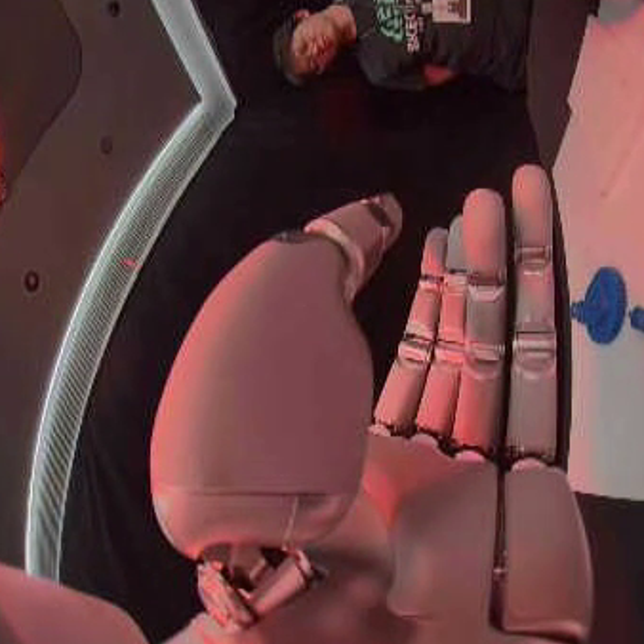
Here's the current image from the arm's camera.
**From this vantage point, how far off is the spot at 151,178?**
1087 mm.

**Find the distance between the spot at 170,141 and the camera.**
1102 mm.

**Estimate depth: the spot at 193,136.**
1138 mm.

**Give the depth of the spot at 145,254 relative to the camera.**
1153 mm.

